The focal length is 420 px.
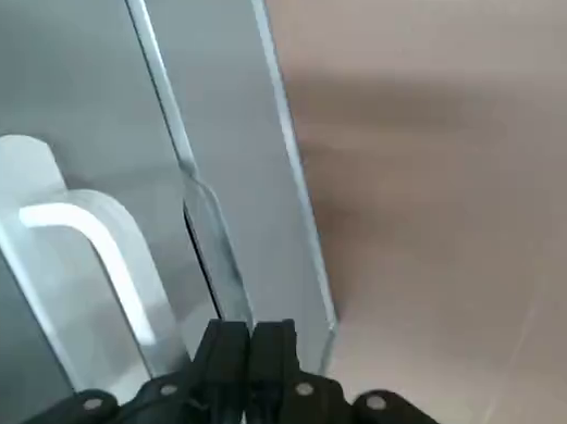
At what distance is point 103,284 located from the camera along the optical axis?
0.149 metres

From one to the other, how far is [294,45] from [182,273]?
21.6cm

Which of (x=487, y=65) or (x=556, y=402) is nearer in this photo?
(x=487, y=65)

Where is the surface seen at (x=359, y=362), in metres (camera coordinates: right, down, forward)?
(0.080, 0.160, 0.446)

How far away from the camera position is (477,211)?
0.347m

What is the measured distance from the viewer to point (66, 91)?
0.151 meters

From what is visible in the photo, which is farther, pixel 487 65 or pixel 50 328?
pixel 487 65

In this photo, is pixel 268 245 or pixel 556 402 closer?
pixel 268 245

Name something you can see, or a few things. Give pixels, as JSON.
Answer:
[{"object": "handle", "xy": [77, 227]}]

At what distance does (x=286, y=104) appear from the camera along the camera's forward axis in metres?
0.349

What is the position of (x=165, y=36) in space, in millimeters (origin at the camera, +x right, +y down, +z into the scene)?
(-59, -88, 208)

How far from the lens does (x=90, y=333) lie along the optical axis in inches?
5.63

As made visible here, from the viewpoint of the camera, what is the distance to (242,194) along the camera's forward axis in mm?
268

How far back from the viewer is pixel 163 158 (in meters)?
0.200

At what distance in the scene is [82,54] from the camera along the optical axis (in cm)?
15.9

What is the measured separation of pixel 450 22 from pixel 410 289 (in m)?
0.229

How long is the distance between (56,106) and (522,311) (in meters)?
0.388

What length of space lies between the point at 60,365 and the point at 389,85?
0.288 meters
